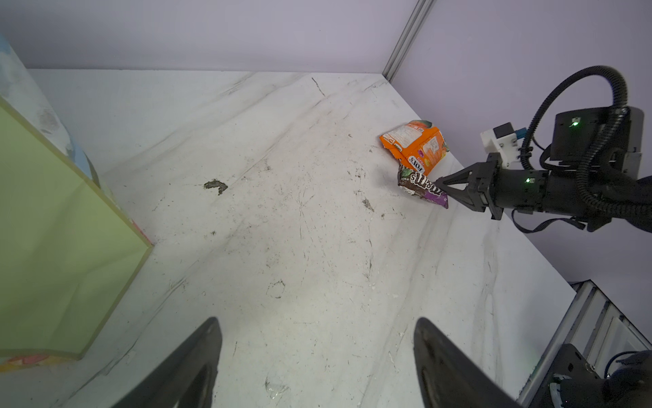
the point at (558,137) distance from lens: 0.29 metres
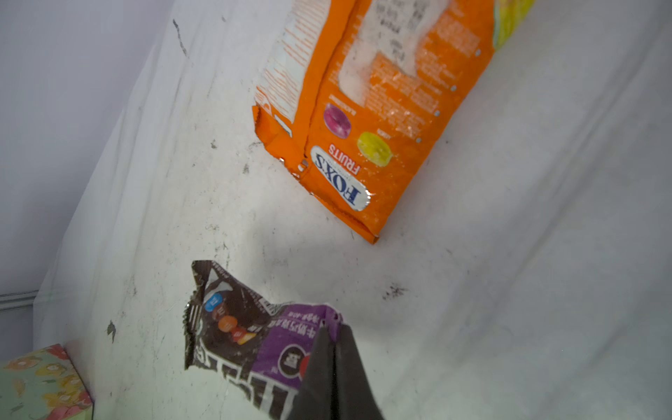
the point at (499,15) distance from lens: 0.09 metres
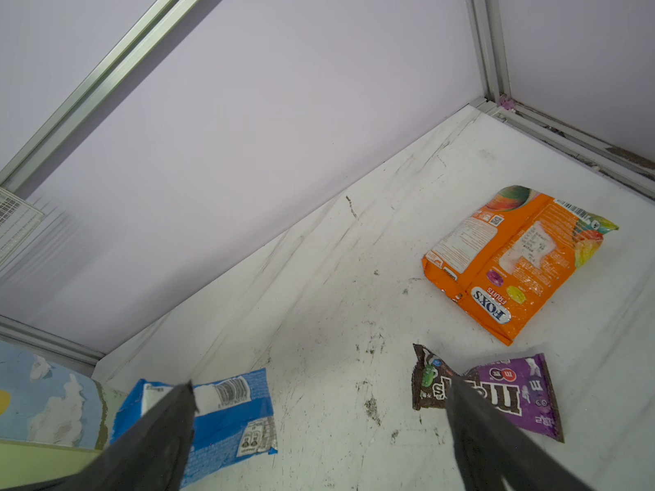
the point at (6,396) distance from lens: 0.31 metres
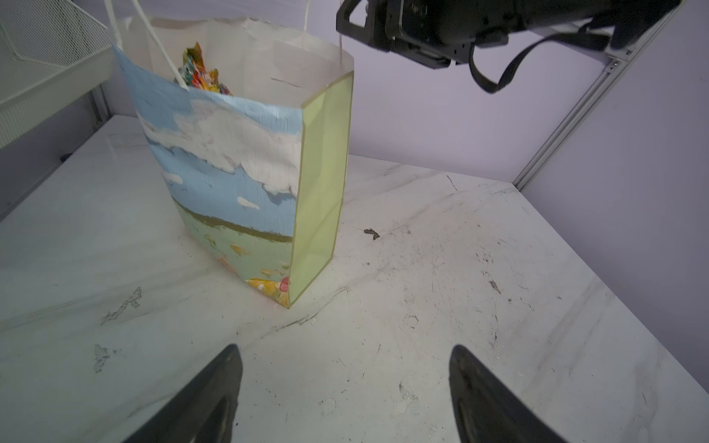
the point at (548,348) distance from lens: 0.42 metres
